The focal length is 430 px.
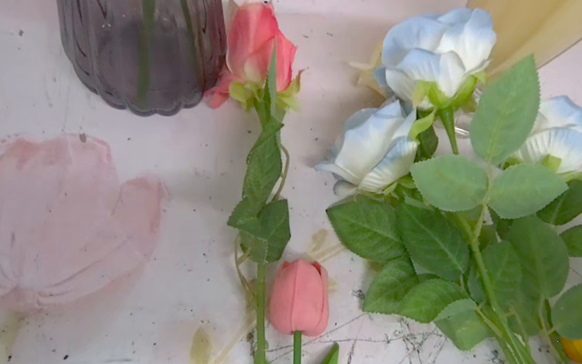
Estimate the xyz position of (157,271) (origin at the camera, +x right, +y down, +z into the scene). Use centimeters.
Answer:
(-8.1, 5.3, 27.2)

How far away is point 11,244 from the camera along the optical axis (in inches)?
10.43

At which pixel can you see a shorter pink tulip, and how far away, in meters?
(298, 295), 0.247 meters

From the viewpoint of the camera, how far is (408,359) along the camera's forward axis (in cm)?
27.7

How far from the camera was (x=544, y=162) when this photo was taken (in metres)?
0.32

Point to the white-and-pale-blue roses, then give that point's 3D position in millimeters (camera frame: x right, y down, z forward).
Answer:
[436, 52], at (88, -72, 259)

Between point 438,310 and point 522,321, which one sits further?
point 522,321

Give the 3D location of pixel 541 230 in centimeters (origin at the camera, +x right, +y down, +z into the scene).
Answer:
(17.8, 3.3, 28.7)

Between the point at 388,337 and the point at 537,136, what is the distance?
7.37 inches

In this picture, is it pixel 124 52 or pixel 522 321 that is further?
pixel 522 321

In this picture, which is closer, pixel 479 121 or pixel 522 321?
pixel 479 121

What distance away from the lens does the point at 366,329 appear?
28.0 cm

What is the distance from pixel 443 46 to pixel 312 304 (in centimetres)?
16.3

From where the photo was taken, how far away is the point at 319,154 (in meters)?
0.33

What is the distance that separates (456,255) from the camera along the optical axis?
0.28 m

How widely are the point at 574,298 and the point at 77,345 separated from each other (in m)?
0.32

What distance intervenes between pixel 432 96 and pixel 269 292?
0.522ft

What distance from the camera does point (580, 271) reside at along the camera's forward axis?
0.33 metres

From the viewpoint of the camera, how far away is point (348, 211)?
12.07 inches
